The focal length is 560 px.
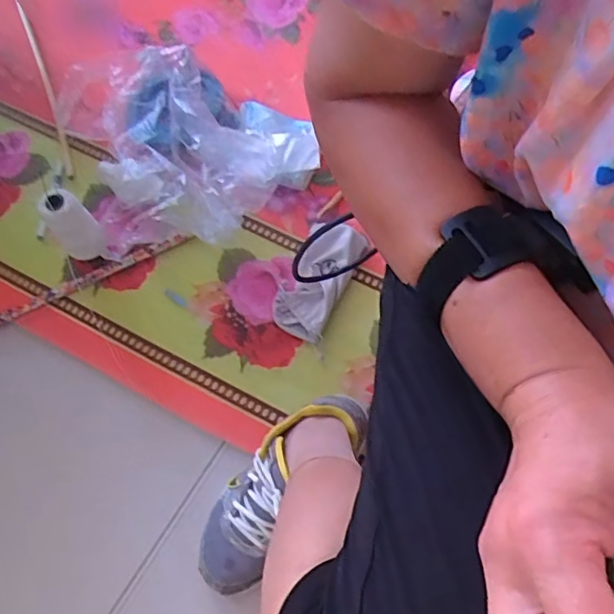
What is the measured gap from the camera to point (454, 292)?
0.266 m

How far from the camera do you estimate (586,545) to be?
18.1cm

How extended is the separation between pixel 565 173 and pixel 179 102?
565 mm

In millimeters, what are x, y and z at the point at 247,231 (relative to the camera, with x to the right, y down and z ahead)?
(-82, -104, 775)

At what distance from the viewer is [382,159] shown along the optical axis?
29.8 centimetres

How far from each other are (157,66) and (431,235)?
0.656m

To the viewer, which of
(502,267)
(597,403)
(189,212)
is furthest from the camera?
(189,212)

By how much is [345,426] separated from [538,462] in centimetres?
39.5

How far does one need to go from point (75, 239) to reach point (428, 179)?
22.07 inches

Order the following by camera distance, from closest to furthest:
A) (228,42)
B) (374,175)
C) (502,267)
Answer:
(502,267) < (374,175) < (228,42)

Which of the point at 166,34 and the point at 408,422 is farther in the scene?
the point at 166,34

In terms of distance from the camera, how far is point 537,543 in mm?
186

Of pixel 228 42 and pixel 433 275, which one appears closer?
pixel 433 275

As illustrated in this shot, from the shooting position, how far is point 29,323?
2.413 feet

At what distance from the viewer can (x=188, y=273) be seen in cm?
75.3

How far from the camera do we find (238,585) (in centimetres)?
59.9

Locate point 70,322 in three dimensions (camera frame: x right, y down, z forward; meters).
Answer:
(-0.310, 0.020, 0.735)

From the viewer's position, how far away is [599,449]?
0.663ft

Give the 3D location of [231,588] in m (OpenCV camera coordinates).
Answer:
(-0.081, 0.300, 0.597)

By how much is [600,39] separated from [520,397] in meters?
0.140

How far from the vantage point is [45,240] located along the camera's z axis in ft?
2.512

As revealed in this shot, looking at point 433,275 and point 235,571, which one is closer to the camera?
point 433,275

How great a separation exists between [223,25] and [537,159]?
0.794 m
